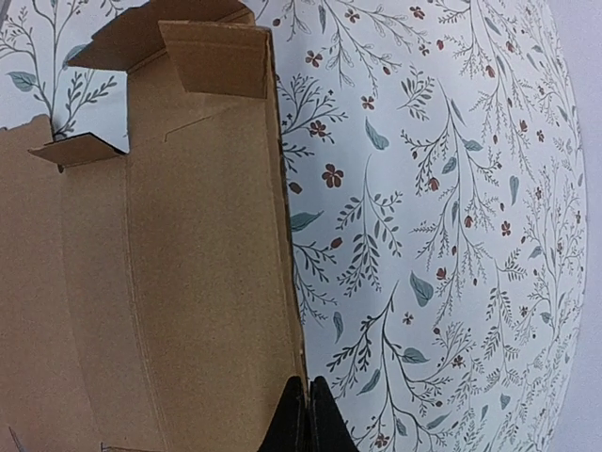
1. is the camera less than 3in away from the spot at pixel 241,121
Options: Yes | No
No
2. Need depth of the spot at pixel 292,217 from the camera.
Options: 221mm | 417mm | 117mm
221mm
